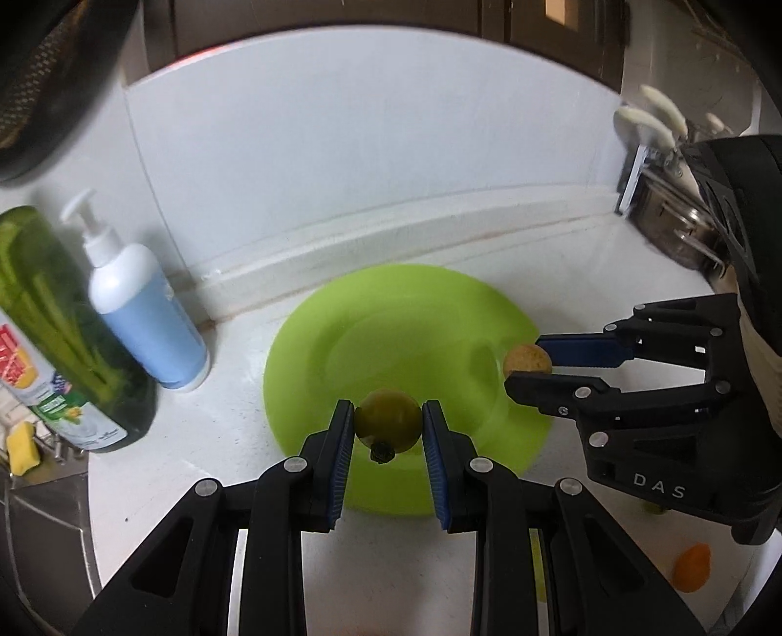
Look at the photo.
Edge to edge, how wide is the round green fruit? I need it in centimetres. Format: JSON
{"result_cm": 2.7}
Where along the depth axis is the lime-green plate, counting from the camera? I need it in centimetres. Format: JSON
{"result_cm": 24.1}
I want to know how far the lime-green plate at [341, 352] is from the round green fruit at [388, 421]. I need it in centimetres. Format: JSON
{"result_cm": 13.9}
